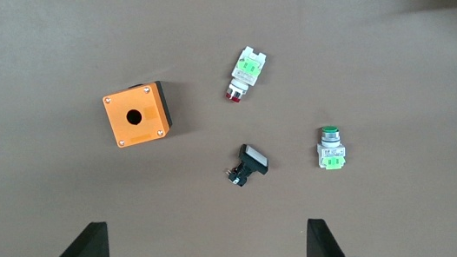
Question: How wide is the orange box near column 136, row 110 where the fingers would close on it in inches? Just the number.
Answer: 3.2

